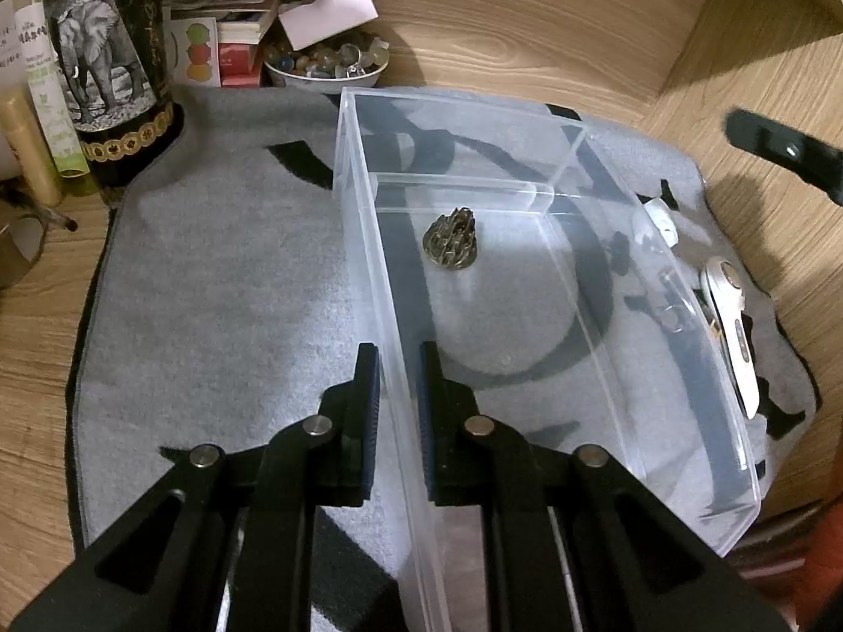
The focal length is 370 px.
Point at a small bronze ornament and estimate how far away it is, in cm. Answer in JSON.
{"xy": [452, 245], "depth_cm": 20.4}
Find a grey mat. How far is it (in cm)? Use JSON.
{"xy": [218, 293], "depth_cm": 17.5}
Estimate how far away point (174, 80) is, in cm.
21.1
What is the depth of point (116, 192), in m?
0.181
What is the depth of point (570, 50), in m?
0.351
